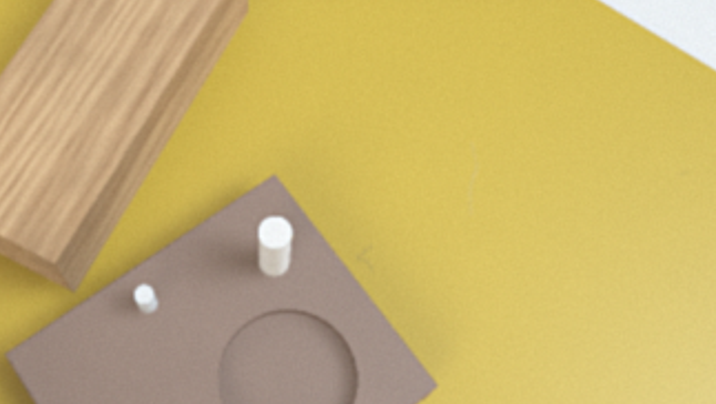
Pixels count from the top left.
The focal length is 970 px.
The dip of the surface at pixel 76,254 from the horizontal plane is 90 deg.
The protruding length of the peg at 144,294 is 0.010m.
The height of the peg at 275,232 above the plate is 0.027m.
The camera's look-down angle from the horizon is 69 deg.
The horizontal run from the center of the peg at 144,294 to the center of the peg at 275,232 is 0.038m.
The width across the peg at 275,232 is 0.009m.
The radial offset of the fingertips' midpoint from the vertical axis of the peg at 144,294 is 0.067m.
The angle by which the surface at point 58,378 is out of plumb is 90 deg.
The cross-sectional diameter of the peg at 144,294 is 0.005m.
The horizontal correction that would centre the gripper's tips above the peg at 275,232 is 0.068m.
